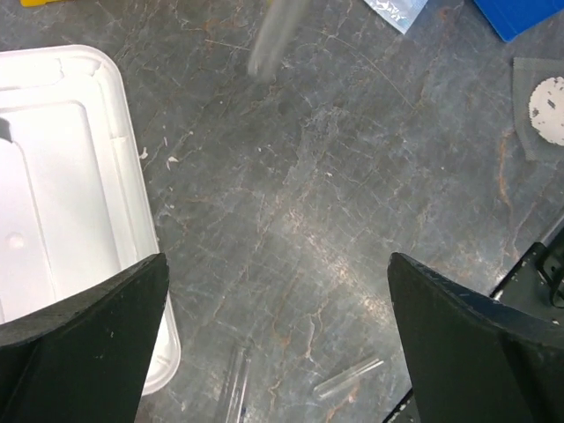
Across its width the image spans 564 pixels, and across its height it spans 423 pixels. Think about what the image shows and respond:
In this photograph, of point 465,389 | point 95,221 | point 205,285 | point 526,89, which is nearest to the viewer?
point 465,389

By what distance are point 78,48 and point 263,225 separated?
215 mm

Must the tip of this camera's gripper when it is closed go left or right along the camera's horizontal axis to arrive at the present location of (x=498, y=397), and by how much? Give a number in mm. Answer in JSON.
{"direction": "right", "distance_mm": 43}

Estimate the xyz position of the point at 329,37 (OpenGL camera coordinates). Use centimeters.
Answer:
(4.7, 17.6, -38.3)

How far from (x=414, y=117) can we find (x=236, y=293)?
258 millimetres

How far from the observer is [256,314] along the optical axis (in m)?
0.356

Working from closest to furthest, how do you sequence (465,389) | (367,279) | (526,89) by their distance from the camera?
1. (465,389)
2. (367,279)
3. (526,89)

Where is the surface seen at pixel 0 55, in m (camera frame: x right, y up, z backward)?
(-0.222, 0.123, -0.298)

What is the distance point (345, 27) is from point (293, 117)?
0.368ft

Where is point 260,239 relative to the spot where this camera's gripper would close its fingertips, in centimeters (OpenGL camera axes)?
(-1.9, -0.7, -21.0)

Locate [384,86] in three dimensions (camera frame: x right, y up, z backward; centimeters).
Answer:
(10.7, 13.0, -39.6)

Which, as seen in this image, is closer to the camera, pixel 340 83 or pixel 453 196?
pixel 340 83

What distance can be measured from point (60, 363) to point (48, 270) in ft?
0.921

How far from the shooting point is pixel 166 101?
343 mm

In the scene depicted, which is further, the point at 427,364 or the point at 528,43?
the point at 528,43

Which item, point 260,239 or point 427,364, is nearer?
point 427,364

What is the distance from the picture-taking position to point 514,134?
17.08 inches

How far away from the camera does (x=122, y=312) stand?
0.339 feet

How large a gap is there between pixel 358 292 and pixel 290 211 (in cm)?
10.7

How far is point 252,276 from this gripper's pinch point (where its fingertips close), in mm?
213

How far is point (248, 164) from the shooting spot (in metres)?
0.359

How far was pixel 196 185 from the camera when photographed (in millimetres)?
347

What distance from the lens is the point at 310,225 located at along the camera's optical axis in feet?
1.220

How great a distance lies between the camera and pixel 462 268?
411mm

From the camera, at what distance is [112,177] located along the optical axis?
1.051ft

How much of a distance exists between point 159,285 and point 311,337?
26.2 cm

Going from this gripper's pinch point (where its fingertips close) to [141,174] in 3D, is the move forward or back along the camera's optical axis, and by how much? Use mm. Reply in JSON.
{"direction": "forward", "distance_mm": 173}
